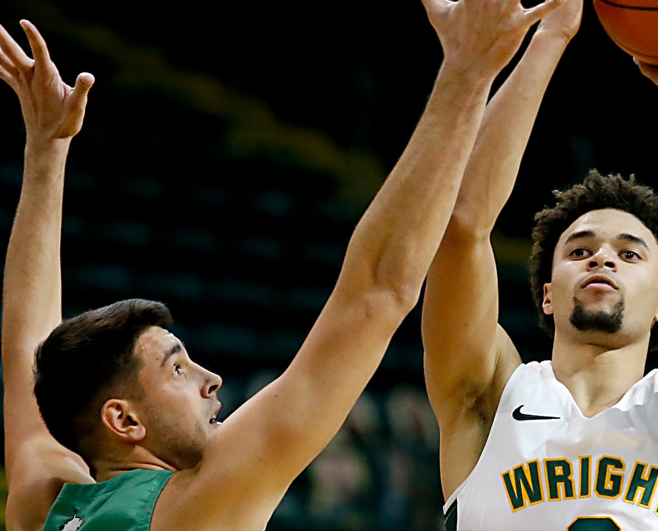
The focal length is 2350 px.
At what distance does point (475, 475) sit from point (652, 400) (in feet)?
1.61

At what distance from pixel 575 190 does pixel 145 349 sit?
1.63 metres

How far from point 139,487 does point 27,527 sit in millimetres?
742

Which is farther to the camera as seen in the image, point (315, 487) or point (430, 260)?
point (315, 487)

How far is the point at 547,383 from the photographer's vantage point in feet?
20.2

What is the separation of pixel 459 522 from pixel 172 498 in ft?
2.99

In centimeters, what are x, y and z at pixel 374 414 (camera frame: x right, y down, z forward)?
(33, 107, 1687)

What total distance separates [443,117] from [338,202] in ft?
58.0

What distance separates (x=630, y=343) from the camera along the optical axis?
247 inches

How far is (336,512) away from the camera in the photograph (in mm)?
15075

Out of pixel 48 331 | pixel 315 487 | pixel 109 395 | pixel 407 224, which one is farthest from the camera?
pixel 315 487

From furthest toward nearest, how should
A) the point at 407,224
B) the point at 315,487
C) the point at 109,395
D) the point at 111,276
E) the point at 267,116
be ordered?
the point at 267,116, the point at 111,276, the point at 315,487, the point at 109,395, the point at 407,224

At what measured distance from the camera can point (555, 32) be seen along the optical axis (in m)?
6.13

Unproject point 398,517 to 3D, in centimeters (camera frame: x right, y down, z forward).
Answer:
(45, 162, 1515)

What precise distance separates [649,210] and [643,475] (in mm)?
1271

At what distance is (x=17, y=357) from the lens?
6829 millimetres

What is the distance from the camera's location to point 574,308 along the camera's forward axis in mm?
6177

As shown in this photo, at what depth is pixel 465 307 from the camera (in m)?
5.93

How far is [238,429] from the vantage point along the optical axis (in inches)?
200

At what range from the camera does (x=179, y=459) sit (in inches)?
225

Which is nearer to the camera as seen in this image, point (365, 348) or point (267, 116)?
point (365, 348)

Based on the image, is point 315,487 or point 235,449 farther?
point 315,487

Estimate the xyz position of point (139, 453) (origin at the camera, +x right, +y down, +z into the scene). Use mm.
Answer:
(-462, 458, 5727)
